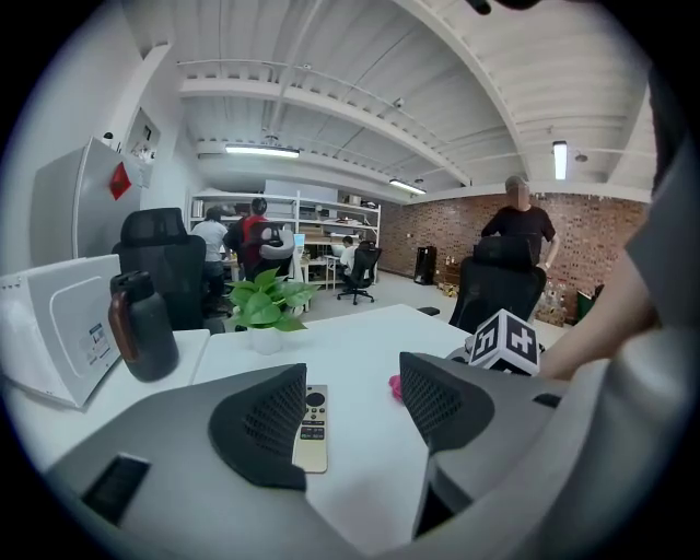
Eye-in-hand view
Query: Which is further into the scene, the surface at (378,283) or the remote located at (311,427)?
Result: The surface at (378,283)
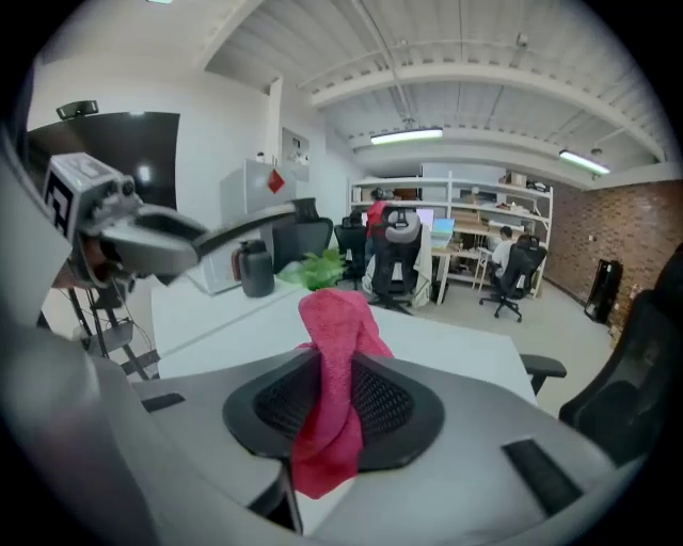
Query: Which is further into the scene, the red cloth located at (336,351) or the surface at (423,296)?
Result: The surface at (423,296)
